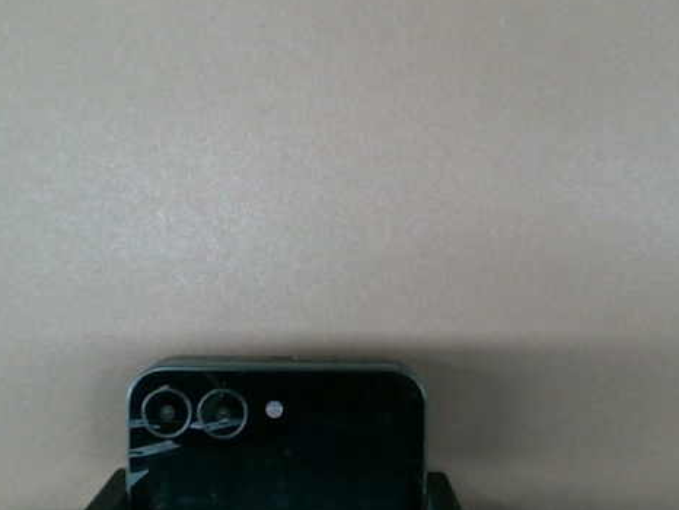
closer one (the squarish black phone at pixel (276, 484), point (413, 311)):
The squarish black phone at pixel (276, 484)
estimated depth of point (75, 261):
0.146 m
true distance the squarish black phone at pixel (276, 484) to point (552, 223):
0.100 m
depth to point (446, 88):
0.156 m
point (366, 13) observed depth:
0.155 m
estimated depth of point (236, 270):
0.149 m
point (552, 223) observed depth:
0.157 m
camera-to-point (472, 226) distance:
0.155 m
